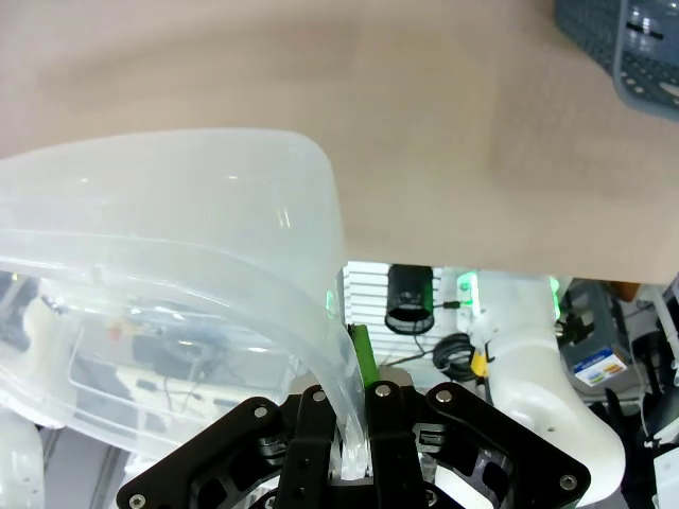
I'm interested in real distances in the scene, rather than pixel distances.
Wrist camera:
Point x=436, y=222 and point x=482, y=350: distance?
0.305 metres
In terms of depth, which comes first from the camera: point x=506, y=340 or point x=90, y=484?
Point x=506, y=340
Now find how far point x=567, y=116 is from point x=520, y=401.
0.340 metres
